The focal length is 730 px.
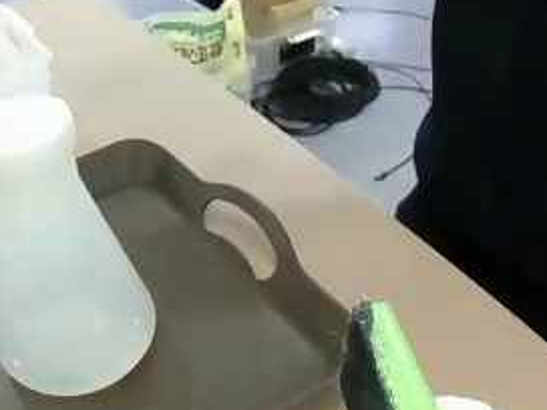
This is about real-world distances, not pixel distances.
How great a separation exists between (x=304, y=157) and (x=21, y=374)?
0.305 meters

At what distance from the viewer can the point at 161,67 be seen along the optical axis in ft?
2.413

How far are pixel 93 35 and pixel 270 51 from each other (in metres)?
1.529

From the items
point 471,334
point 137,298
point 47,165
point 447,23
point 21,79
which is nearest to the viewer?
point 47,165

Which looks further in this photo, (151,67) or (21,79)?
(151,67)

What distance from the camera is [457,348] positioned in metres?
0.455

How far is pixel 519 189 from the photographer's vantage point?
520 mm

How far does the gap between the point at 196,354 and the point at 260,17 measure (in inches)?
74.23

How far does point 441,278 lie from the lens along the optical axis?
50.2cm

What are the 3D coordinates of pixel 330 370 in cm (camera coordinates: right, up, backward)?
(3.7, -10.1, -43.8)

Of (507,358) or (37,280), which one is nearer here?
(37,280)

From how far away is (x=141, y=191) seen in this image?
0.573 m

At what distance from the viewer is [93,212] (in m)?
0.378

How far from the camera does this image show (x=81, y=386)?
1.331 feet

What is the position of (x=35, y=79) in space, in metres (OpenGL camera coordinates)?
(-0.207, 0.110, -0.606)

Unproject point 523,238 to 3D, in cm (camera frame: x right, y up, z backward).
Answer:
(19.1, -2.6, -53.3)

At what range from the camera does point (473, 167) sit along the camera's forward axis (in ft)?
1.815

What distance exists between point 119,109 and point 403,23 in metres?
2.250

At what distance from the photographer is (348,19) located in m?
2.770

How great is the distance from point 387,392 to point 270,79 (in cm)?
225.9

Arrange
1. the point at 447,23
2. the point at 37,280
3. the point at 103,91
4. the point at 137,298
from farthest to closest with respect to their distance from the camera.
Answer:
the point at 103,91 > the point at 447,23 > the point at 137,298 > the point at 37,280

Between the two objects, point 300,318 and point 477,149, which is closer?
point 300,318

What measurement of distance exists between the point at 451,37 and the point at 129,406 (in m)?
0.355
